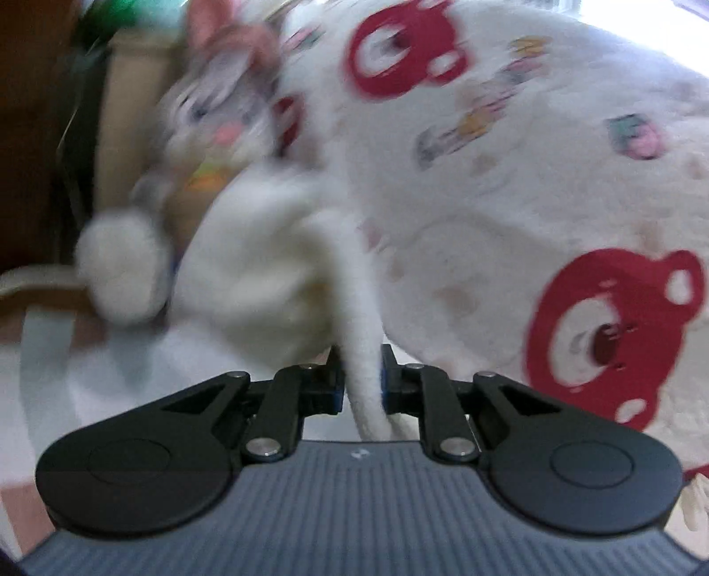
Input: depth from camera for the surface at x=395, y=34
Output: 16.5 in
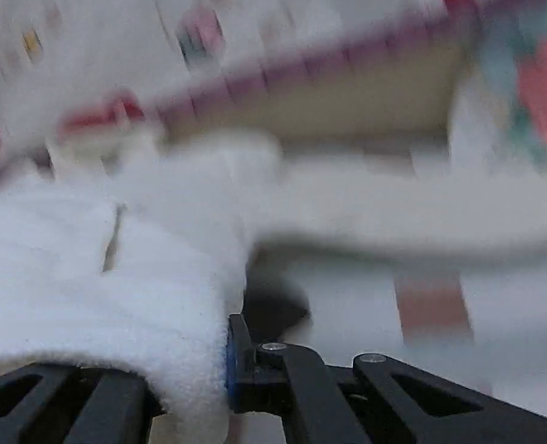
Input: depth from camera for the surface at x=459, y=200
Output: 21.0 in
